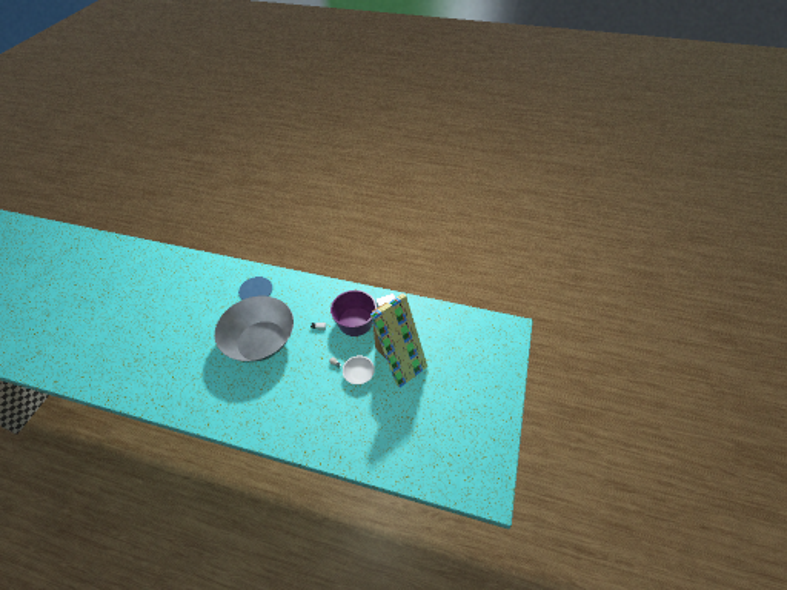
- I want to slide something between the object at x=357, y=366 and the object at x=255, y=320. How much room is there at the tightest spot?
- 155 mm
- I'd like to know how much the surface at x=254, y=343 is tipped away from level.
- 0 deg
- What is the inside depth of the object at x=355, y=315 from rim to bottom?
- 60 mm
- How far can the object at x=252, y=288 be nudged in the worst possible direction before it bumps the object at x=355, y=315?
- 222 mm
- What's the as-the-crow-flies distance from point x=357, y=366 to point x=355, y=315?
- 159 mm
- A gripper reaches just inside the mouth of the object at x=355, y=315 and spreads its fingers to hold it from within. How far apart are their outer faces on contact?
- 115 mm
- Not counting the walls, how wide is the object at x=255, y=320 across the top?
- 200 mm
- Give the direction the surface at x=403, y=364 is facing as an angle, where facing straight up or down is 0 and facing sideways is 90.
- 67 deg
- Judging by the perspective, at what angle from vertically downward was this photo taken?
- 38 deg
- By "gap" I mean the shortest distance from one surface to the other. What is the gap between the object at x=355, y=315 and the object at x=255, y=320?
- 97 mm
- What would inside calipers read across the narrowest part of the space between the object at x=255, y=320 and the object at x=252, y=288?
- 64 mm
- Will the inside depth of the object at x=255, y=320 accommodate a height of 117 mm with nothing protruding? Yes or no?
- No
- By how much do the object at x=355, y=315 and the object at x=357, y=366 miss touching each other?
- 67 mm
